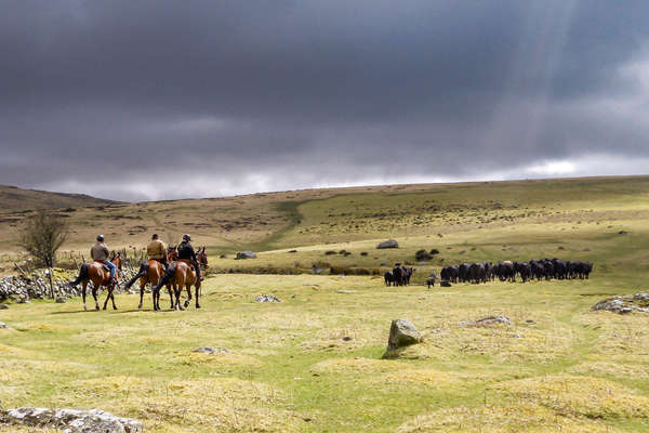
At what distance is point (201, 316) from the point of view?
2664 cm

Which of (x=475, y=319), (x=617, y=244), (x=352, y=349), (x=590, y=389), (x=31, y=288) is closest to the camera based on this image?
(x=590, y=389)

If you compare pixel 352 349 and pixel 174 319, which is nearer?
pixel 352 349

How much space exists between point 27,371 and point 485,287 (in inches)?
1636

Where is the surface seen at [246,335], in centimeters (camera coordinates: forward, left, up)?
(2147, 334, -504)

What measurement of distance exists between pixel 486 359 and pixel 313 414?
788 centimetres

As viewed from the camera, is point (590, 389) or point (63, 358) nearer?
point (590, 389)

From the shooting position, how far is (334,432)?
1025 centimetres

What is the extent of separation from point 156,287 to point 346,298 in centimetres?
1504

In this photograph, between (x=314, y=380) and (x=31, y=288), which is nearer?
(x=314, y=380)

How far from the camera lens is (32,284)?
118 feet

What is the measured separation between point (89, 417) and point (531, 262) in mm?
54214

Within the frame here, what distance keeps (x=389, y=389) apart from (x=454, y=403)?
5.93 feet

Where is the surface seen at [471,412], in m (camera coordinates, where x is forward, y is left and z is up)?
(10.89, -3.16, -4.24)

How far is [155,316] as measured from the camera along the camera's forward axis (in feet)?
87.1

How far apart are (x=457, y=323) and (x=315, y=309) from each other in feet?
32.8

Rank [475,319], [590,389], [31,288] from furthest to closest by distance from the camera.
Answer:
[31,288] → [475,319] → [590,389]

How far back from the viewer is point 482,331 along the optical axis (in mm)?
20547

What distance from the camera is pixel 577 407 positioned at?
11.2 m

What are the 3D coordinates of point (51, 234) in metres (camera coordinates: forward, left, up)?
(61.59, 33.34, -2.18)

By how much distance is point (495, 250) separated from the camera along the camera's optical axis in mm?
76875

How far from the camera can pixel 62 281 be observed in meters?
38.3

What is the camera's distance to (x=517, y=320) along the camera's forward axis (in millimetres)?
23969
